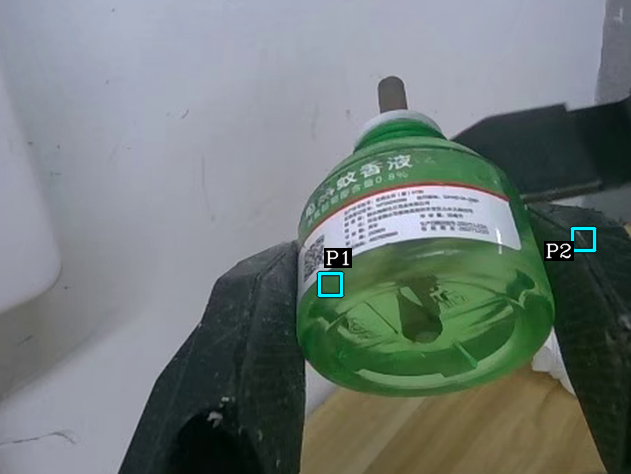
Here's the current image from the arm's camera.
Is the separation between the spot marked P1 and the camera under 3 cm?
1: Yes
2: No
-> 2: No
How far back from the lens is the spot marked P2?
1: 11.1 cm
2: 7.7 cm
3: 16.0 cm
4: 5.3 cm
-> 2: 7.7 cm
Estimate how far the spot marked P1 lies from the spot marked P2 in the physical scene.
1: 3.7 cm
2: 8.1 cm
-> 1: 3.7 cm
